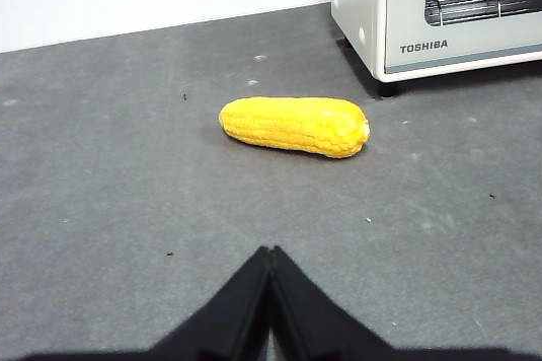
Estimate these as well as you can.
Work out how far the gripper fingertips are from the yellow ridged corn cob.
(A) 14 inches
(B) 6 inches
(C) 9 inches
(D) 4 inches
C
